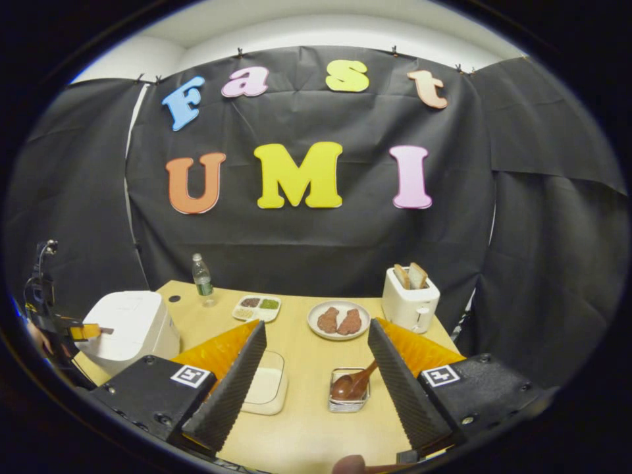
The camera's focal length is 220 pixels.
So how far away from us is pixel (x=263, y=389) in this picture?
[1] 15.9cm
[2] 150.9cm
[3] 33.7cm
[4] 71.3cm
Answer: [3]
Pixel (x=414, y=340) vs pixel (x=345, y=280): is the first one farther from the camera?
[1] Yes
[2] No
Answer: [2]
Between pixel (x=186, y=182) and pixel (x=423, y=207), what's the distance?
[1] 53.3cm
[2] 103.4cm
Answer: [2]
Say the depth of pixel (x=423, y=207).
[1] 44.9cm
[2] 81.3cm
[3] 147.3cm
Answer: [2]
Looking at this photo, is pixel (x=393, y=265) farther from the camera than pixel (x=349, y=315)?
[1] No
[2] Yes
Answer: [2]
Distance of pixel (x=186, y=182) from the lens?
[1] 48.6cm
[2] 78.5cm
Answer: [2]
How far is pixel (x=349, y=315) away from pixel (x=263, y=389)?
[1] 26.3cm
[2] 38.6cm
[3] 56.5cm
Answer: [2]
